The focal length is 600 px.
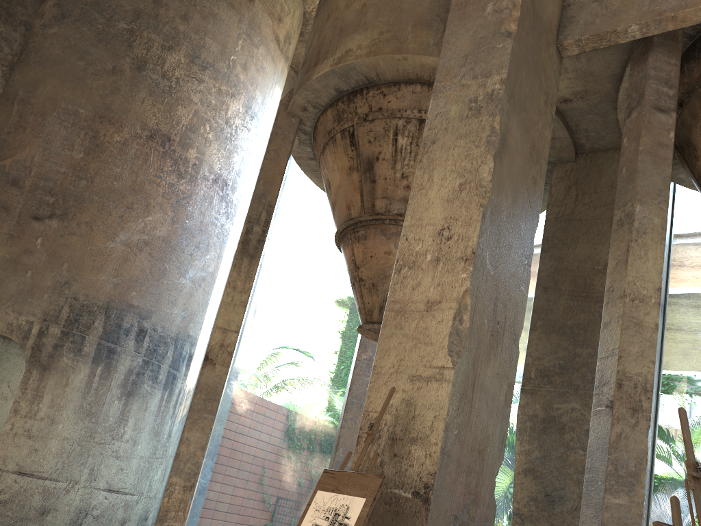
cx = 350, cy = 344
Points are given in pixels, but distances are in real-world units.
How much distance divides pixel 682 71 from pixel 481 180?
339cm

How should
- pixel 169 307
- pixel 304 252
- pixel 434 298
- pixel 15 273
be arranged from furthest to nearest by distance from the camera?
pixel 304 252, pixel 169 307, pixel 15 273, pixel 434 298

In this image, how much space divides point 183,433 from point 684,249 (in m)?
42.3

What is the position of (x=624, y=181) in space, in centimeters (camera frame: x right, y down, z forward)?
(243, -144, 534)

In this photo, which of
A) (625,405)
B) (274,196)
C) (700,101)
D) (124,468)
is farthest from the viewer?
(124,468)

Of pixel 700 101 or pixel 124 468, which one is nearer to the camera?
pixel 700 101

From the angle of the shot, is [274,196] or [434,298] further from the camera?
[274,196]

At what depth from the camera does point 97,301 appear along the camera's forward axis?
354 inches

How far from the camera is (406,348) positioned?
411 cm

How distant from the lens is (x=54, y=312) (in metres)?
8.67

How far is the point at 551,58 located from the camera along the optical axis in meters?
5.32

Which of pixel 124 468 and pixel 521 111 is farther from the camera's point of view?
pixel 124 468

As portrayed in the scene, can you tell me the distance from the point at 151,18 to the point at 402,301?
8531 millimetres

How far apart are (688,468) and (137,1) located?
10.9 meters

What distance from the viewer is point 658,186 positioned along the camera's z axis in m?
5.16

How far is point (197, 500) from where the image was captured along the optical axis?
32.5 meters

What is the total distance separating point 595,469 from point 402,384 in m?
1.79

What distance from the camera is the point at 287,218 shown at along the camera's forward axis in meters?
26.3

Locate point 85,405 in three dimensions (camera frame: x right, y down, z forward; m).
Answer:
(-3.87, 0.89, 8.77)

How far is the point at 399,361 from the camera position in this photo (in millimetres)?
4102

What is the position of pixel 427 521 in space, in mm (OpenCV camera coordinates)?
(461, 1060, 3602)

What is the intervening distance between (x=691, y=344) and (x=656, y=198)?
4237 cm

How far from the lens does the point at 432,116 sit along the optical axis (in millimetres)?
4737
